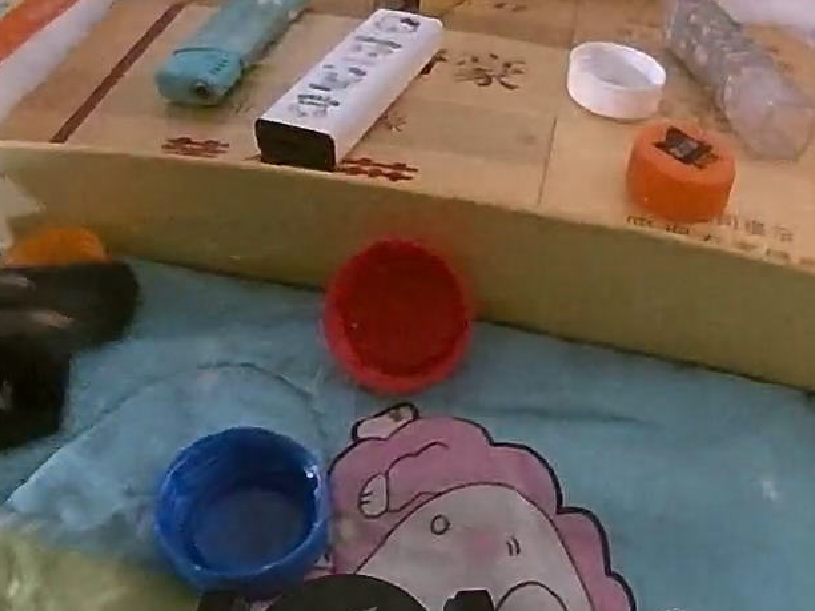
If you numbered the round blue plastic cap at 245,501 and the red plastic cap at 393,302 from left to right, which would get number 1: the red plastic cap at 393,302 or the round blue plastic cap at 245,501? The round blue plastic cap.
Which side of the red plastic cap at 393,302 needs a block so the round blue plastic cap at 245,501 can't slide sideways into it, left or right, from the camera's view? Left.
